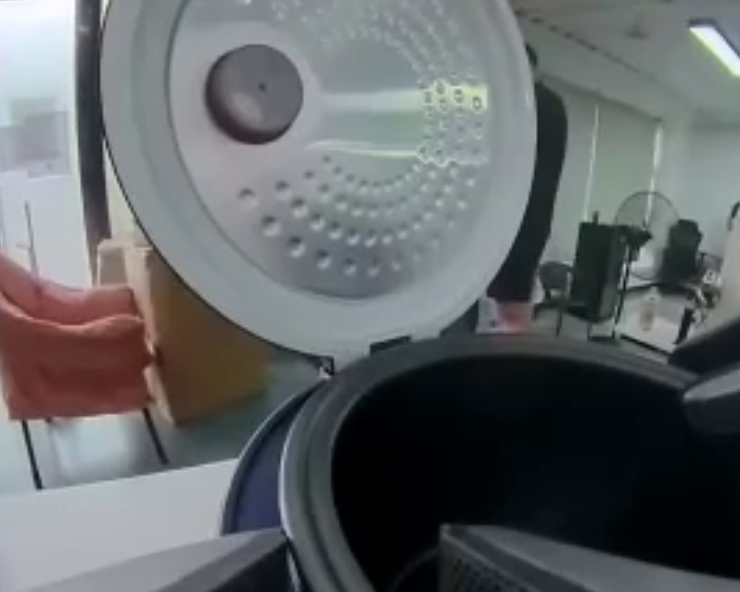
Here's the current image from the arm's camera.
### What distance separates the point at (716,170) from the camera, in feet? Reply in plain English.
Relative to the camera, the point at (716,170) sits at a depth of 14.8 feet.

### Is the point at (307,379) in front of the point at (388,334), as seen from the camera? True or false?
False.

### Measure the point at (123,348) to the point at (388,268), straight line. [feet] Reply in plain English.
Straight-line distance, the point at (123,348) to the point at (388,268): 4.6 feet.

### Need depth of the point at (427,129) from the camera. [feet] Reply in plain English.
The z-distance from the camera to the point at (427,129) is 0.8 feet.

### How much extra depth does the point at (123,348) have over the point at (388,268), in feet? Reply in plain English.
The point at (123,348) sits deeper in the scene than the point at (388,268), by 3.6 feet.

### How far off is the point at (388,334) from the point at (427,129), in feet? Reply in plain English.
The segment joining the point at (427,129) and the point at (388,334) has a length of 0.4 feet.

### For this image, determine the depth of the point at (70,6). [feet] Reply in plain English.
Along the camera's viewing axis, the point at (70,6) is 6.7 feet out.

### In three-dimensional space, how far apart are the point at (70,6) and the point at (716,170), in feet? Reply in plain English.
The vector from the point at (70,6) to the point at (716,170) has a length of 22.4 feet.

